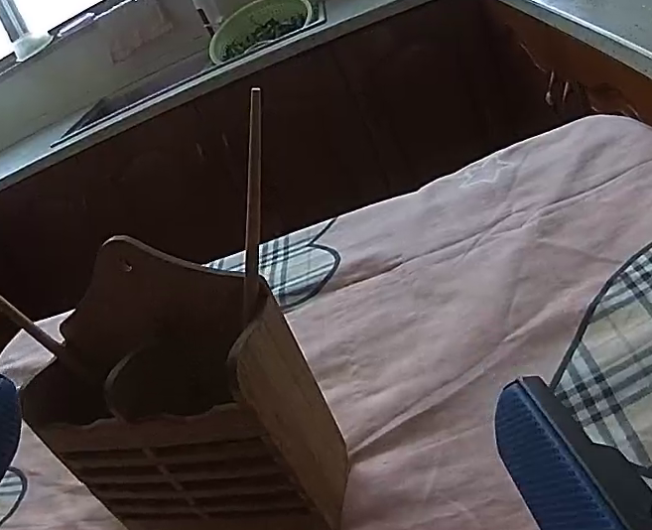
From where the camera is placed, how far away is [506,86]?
1.313 metres

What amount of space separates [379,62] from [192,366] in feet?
3.835

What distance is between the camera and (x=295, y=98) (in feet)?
4.576

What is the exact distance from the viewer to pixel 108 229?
156.4 cm

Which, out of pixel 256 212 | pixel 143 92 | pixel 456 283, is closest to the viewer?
pixel 256 212

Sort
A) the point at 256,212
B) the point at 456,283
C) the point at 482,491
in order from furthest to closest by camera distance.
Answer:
the point at 456,283 > the point at 482,491 > the point at 256,212

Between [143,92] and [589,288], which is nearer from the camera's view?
[589,288]

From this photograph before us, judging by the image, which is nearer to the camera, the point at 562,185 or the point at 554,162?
the point at 562,185

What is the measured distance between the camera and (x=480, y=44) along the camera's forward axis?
4.352 ft

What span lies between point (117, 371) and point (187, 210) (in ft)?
4.232

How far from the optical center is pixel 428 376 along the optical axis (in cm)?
40.1

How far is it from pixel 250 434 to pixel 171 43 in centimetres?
178.5

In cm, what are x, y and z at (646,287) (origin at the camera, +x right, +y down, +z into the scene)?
(21.8, 1.9, 37.4)

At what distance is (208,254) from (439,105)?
710mm

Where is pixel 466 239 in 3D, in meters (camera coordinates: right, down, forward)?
(0.122, -0.020, 0.517)

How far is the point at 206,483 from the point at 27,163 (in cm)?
142.5

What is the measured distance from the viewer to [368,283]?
0.523 metres

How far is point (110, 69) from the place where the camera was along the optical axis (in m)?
1.878

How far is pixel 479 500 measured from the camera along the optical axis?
310mm

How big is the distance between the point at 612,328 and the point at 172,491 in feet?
0.938

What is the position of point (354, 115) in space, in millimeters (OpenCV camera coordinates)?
(72, -352, 1422)

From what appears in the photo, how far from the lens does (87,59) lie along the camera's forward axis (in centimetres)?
186.3

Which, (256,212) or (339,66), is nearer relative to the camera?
(256,212)
